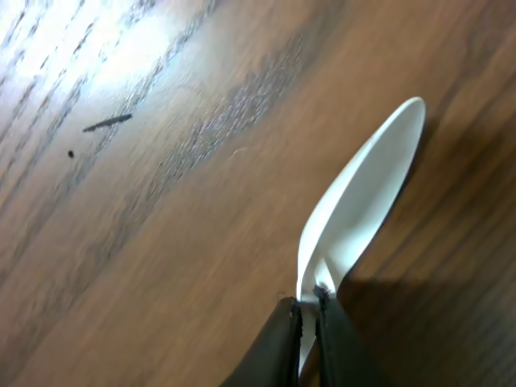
horizontal and vertical gripper correction for the white spoon at <361, 210>: 2 centimeters right; 2 centimeters up
forward end effector travel left to the white spoon at <361, 210>: 2 centimeters
